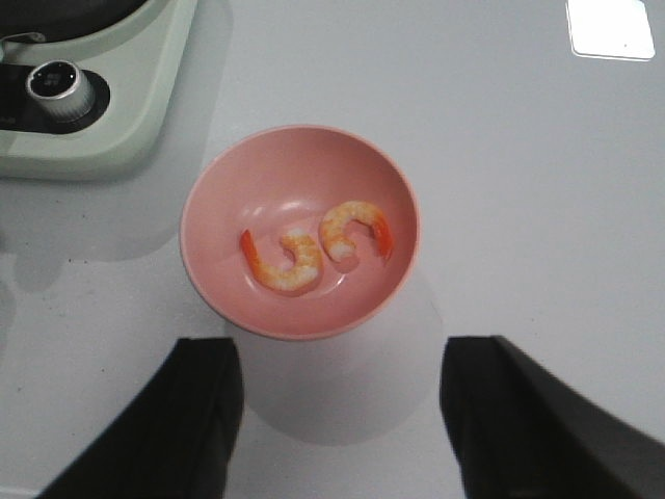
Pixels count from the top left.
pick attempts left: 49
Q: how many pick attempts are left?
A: there are 49 pick attempts left.
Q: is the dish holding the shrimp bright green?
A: no, it's pink
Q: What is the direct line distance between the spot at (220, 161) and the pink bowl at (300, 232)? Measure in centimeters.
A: 6.9 cm
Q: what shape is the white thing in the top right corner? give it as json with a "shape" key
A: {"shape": "square"}
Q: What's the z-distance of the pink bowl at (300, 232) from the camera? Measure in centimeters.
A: 33.5 cm
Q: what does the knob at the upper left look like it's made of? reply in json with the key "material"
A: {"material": "metal"}
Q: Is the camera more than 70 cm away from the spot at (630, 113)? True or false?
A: False
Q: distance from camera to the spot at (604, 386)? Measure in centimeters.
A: 30.4 cm
